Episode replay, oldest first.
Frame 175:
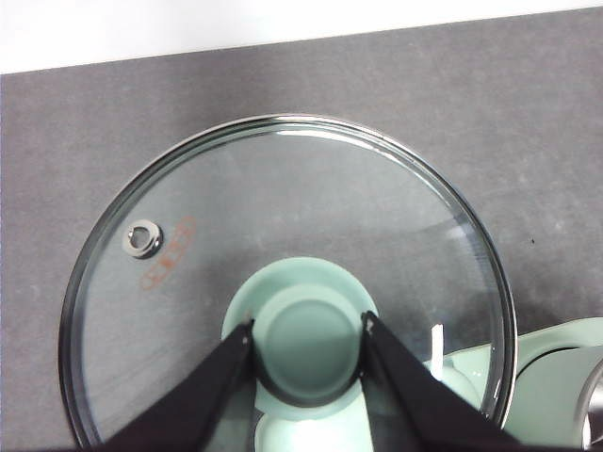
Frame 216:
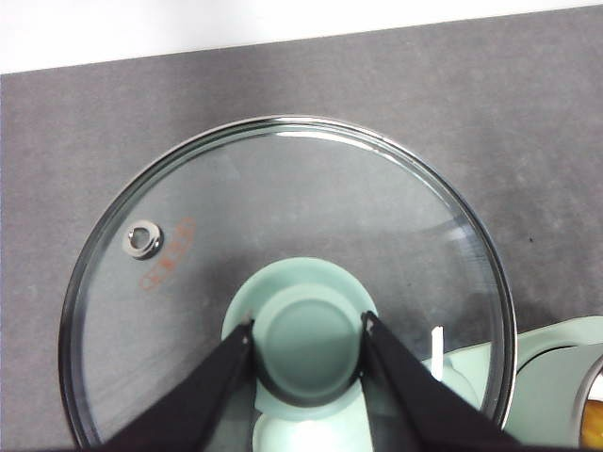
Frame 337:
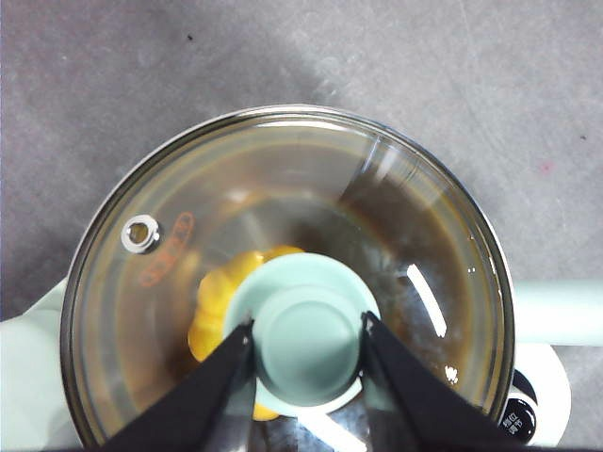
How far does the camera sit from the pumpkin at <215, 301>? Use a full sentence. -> The image puts the pumpkin at <215, 301> at a depth of 15.1 cm.
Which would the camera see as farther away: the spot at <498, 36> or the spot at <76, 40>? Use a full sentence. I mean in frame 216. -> Between the spot at <76, 40> and the spot at <498, 36>, the one that lies farther from the camera is the spot at <498, 36>.
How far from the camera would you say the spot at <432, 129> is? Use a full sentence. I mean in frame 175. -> The image puts the spot at <432, 129> at a depth of 49.0 cm.
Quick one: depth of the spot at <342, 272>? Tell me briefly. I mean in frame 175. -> The spot at <342, 272> is at a depth of 12.2 cm.
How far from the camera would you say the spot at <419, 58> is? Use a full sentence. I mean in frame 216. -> From where the picture was taken, the spot at <419, 58> is about 52.1 cm away.
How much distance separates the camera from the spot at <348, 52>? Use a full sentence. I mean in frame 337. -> The distance from the camera to the spot at <348, 52> is 31.2 cm.
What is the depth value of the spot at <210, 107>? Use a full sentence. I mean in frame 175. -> The estimated depth of the spot at <210, 107> from the camera is 46.1 cm.
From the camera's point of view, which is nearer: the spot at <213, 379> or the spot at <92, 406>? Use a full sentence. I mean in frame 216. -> Of the spot at <92, 406> and the spot at <213, 379>, the one nearer the lens is the spot at <213, 379>.
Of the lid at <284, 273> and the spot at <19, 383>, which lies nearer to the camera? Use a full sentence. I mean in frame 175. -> Weighing the lid at <284, 273> against the spot at <19, 383> for camera distance, the nearer is the lid at <284, 273>.
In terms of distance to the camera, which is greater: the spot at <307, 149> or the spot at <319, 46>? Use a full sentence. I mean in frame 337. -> When the spot at <307, 149> and the spot at <319, 46> are compared by camera distance, the farther is the spot at <319, 46>.
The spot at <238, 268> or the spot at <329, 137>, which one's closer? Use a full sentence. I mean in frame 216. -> Between the spot at <329, 137> and the spot at <238, 268>, the one closer to the camera is the spot at <329, 137>.
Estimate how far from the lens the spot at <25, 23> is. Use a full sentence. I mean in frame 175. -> The spot at <25, 23> appears at a camera distance of 39.0 cm.
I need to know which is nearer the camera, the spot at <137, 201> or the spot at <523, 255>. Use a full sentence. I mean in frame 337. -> The nearer to the camera, of the spot at <137, 201> and the spot at <523, 255>, is the spot at <137, 201>.
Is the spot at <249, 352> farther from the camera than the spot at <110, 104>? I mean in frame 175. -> No
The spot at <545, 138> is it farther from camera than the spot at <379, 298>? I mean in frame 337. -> Yes
